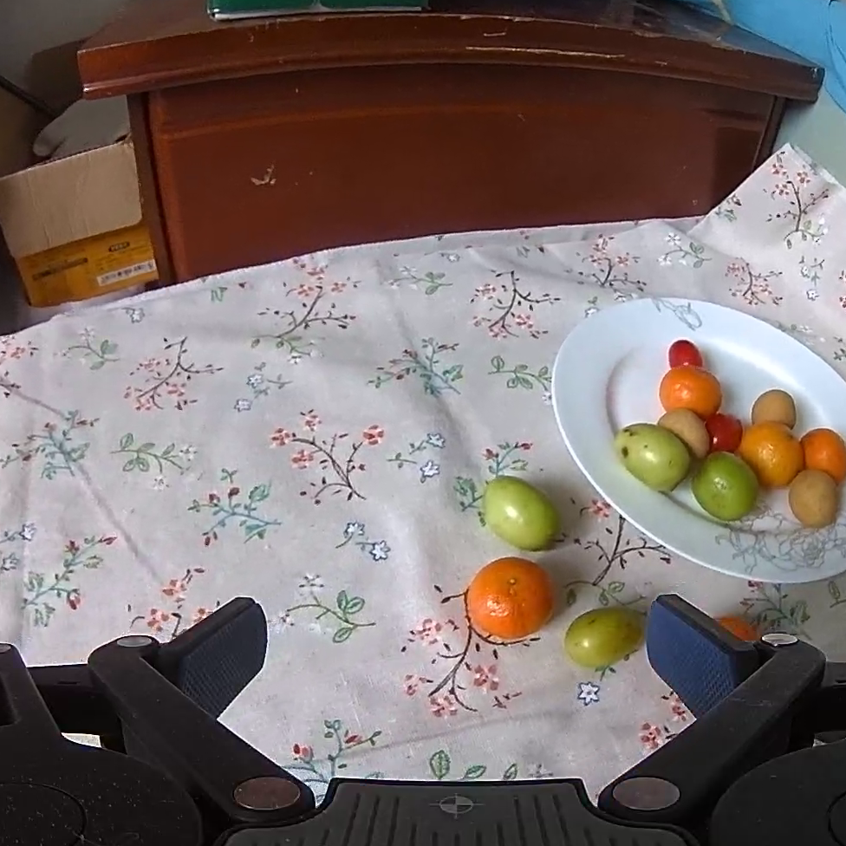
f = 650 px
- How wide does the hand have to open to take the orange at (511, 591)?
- ~33 millimeters
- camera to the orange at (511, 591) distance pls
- ~236 millimeters
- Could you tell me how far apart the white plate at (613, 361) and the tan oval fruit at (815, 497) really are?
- ~135 millimeters
